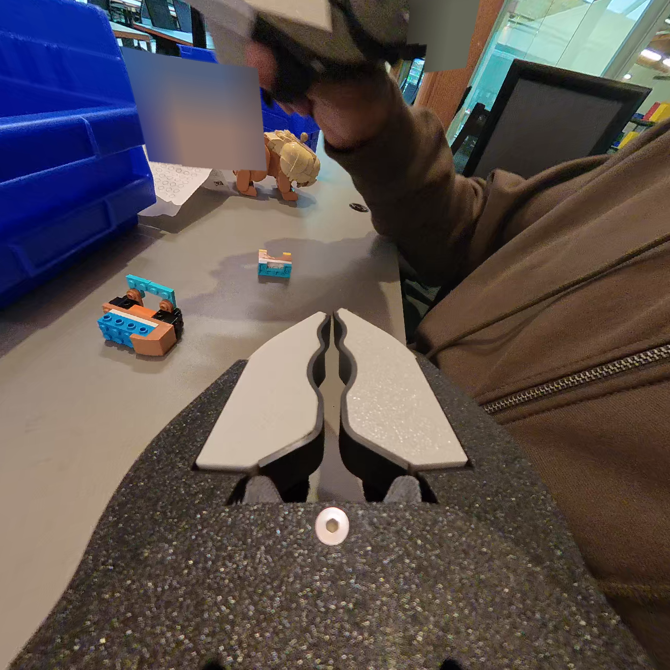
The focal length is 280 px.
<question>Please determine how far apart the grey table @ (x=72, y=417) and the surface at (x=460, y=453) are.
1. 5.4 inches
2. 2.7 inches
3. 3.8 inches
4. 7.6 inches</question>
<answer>4</answer>
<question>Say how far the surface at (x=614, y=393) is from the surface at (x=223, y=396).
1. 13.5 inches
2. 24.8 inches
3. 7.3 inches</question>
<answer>3</answer>
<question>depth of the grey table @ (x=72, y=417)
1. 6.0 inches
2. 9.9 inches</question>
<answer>1</answer>
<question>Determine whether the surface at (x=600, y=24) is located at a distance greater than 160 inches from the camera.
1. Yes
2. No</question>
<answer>2</answer>
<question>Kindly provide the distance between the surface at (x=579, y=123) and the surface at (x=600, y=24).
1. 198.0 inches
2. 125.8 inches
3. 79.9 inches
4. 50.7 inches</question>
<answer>2</answer>
